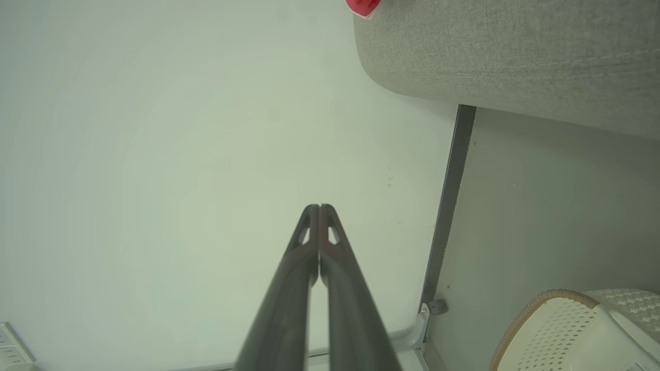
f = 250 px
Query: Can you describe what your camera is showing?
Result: My closed gripper points towards a large pale surface, with a rounded fabric-covered object at the upper right, a dark strip below it, and part of a perforated basket in the lower right corner.
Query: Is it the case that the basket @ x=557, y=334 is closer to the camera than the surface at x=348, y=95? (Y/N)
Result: Y
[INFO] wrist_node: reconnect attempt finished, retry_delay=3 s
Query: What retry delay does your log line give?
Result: The retry delay is 3 seconds.
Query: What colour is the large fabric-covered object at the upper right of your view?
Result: It is grey.
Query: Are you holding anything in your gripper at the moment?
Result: No, my gripper's fingers are closed together with nothing visible between them.
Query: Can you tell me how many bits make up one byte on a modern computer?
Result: Eight bits.
